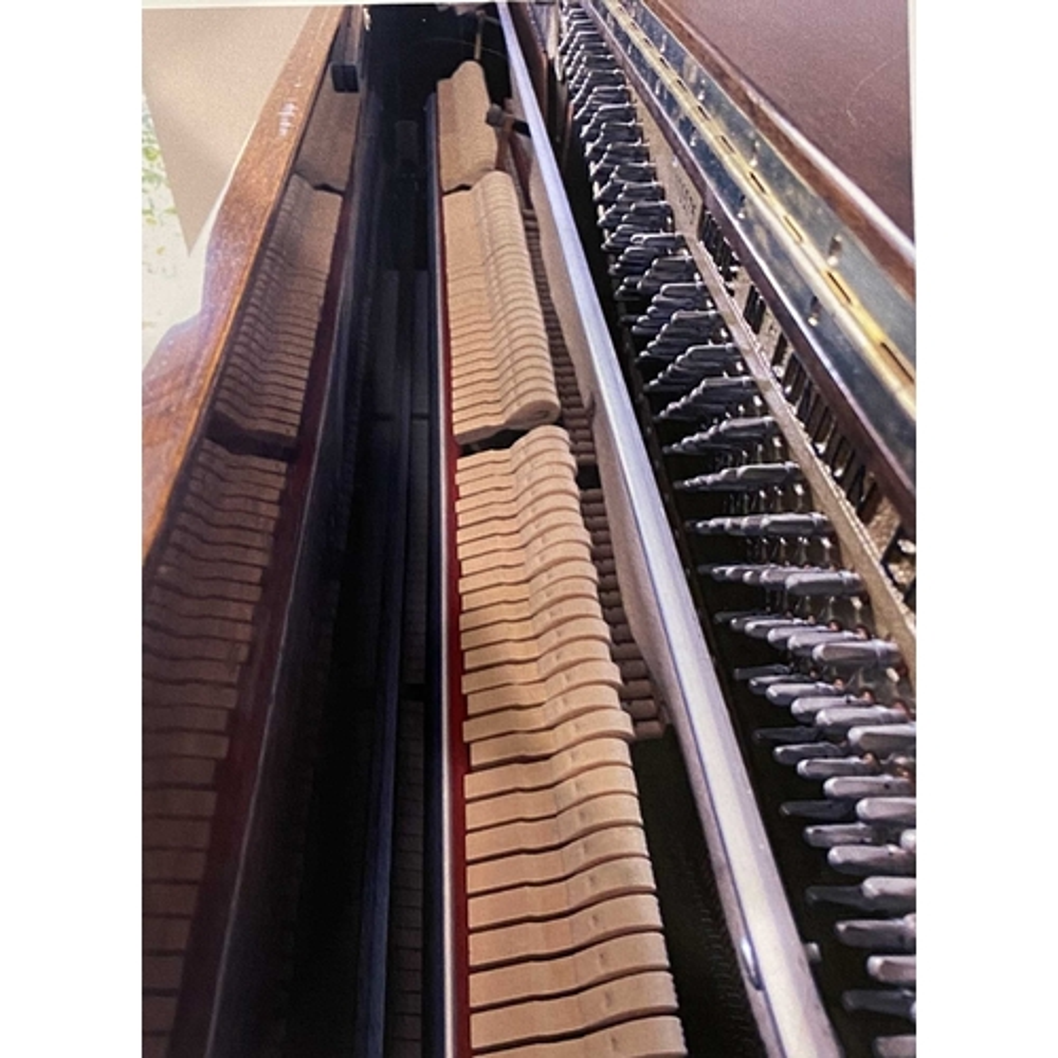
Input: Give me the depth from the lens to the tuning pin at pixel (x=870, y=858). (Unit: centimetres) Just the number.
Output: 53.4
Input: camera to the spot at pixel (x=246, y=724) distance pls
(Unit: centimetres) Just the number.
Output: 55.6
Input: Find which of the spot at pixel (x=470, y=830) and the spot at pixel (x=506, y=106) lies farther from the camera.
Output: spot at pixel (x=506, y=106)
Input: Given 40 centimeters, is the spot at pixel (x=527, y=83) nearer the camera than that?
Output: Nope.
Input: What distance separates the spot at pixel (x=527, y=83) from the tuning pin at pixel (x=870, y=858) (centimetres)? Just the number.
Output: 35.5
